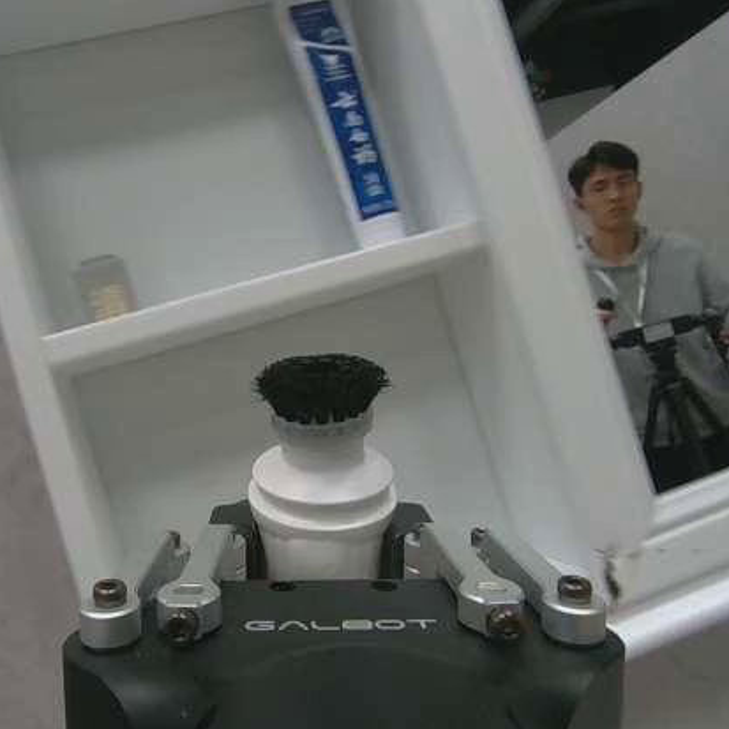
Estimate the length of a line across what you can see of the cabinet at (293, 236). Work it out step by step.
Real size ≈ 29.4 cm
Edges: (1, 320), (546, 164)
Size in pixels = √((546 − 1)² + (320 − 164)²) = 567 px
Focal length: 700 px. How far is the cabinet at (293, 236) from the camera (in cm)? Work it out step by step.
Depth = focal length × real size ÷ size in pixels = 700 × 29.4 ÷ 567 = 36.3 cm
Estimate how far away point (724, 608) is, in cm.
37.8
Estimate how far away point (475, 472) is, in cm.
45.5
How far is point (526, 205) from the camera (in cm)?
37.3
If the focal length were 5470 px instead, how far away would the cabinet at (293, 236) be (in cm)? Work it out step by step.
Depth = focal length × real size ÷ size in pixels = 5470 × 29.4 ÷ 567 = 283.6 cm
